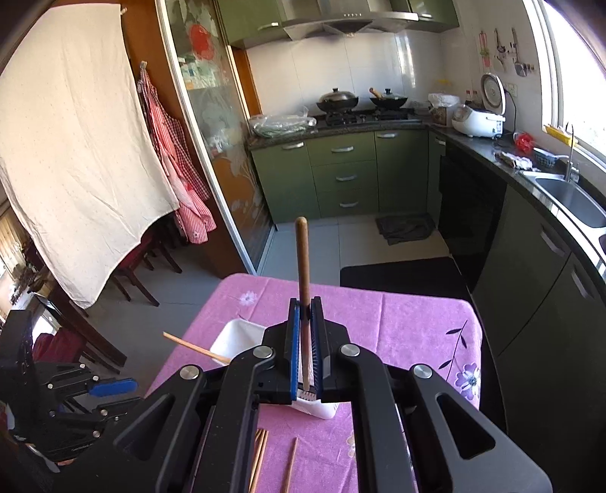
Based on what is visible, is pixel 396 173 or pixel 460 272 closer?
pixel 460 272

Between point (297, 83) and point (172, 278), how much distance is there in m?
1.997

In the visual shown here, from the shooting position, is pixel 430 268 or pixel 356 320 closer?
pixel 356 320

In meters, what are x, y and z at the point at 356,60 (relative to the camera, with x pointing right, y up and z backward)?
(0.463, 1.566, -1.419)

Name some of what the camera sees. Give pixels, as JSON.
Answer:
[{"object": "round-ended wooden chopstick", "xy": [302, 258]}]

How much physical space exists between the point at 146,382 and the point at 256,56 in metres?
2.604

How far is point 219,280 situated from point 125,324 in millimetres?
976

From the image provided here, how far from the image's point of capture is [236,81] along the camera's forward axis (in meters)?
1.370

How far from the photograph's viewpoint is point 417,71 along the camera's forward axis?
4.513 ft

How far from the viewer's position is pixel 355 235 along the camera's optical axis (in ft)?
5.790

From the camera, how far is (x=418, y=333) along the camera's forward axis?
359 millimetres

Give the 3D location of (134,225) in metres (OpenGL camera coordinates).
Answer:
(-0.805, 0.120, -0.915)

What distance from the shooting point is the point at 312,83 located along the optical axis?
1.603m

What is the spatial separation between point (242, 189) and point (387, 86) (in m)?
1.496

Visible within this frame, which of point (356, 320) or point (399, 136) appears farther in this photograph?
point (399, 136)

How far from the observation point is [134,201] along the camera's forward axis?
0.935 m

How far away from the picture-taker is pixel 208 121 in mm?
1078

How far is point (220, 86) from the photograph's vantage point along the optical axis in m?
1.168
